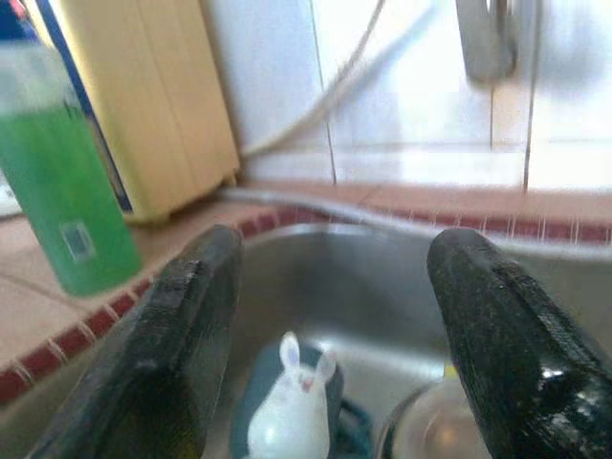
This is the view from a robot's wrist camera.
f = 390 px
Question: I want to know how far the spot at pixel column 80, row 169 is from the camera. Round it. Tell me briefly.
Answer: Roughly 26 centimeters.

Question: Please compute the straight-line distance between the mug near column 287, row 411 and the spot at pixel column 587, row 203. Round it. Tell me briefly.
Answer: I get 26 centimeters.

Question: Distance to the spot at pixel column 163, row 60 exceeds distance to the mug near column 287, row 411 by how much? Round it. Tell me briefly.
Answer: By about 9 centimeters.

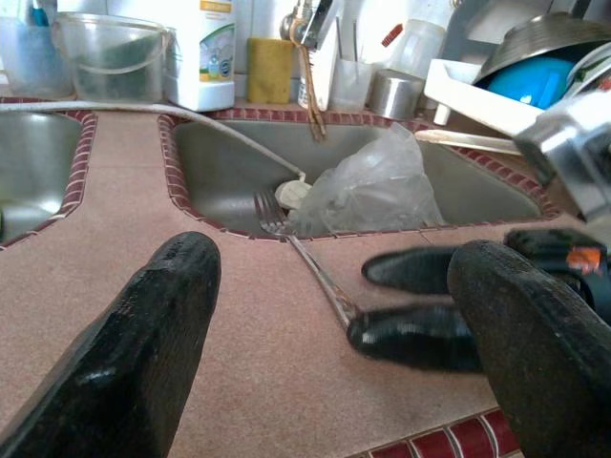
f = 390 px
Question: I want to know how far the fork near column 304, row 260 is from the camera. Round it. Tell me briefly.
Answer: Roughly 25 centimeters.

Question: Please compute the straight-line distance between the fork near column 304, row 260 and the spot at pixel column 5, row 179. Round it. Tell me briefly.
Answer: I get 42 centimeters.

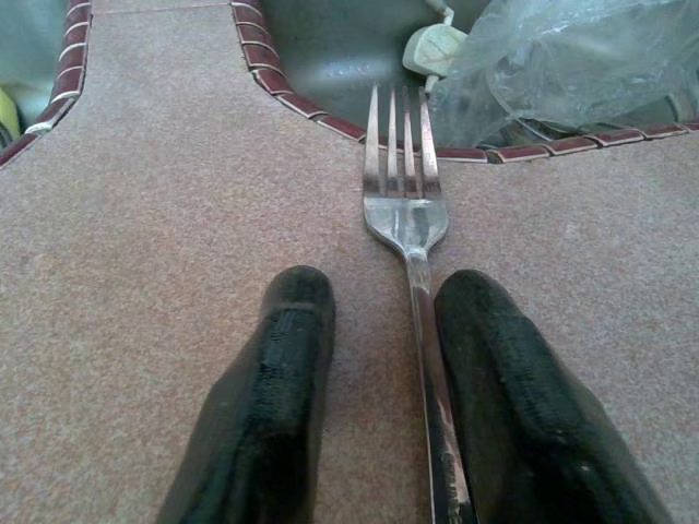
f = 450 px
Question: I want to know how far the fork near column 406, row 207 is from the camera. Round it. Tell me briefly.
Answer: Roughly 12 centimeters.

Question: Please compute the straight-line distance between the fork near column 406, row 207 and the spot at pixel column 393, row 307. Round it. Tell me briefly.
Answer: I get 3 centimeters.

